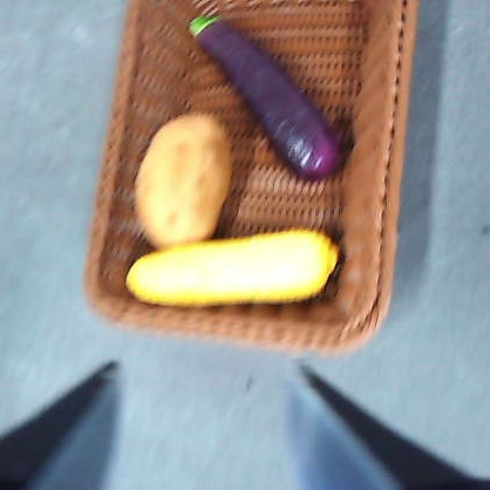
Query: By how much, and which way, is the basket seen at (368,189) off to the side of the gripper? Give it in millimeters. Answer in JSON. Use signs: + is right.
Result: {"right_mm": 94}
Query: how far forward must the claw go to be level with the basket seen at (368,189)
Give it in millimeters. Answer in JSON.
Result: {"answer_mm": 198}
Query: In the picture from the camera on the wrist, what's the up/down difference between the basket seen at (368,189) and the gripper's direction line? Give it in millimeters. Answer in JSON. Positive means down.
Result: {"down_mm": -3}
